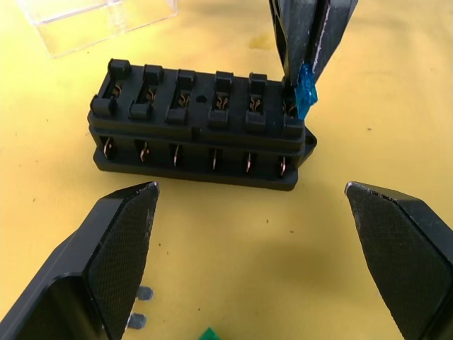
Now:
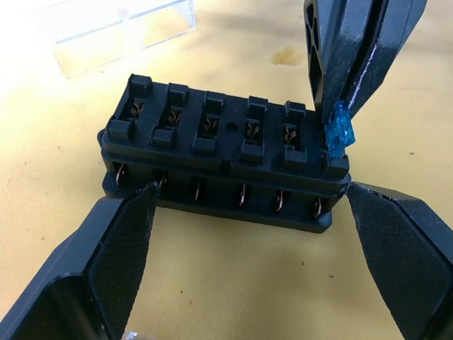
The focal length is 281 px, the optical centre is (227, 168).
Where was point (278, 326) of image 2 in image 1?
[249, 271]
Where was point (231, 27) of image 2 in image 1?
[212, 13]
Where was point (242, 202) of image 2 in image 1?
[214, 165]
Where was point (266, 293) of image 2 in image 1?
[239, 245]
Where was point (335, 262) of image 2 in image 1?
[300, 219]
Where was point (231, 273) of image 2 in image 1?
[207, 229]
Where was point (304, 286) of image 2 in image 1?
[272, 239]
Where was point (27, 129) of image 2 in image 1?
[16, 104]
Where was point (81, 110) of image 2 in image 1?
[68, 87]
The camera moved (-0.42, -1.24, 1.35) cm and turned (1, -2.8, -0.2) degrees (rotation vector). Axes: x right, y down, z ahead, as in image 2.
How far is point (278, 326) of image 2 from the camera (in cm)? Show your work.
Same point in image 1: (249, 271)
Lens distortion: small
With the camera's turn undone = (249, 271) rotated by (-1, 2.8, 0.2) degrees = (263, 277)
Parallax in y = 277 − 326 = -49 px
Pixels from centre = 277 − 168 = 109 px
Depth = (focal length × move down − pixels from centre × move ahead) ÷ parallax = (281 × (-1.24) − 109 × 1.35) ÷ (-49) = (-348.44 − 147.15) ÷ (-49) = -495.59 ÷ (-49) = 10.1 cm
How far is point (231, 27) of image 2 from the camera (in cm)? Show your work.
Same point in image 1: (212, 13)
Lens distortion: small
With the camera's turn undone = (212, 13) rotated by (-1, 2.8, 0.2) degrees = (226, 20)
Parallax in y = 20 − 27 = -7 px, too small to triangulate
Depth ≈ 19.7 cm
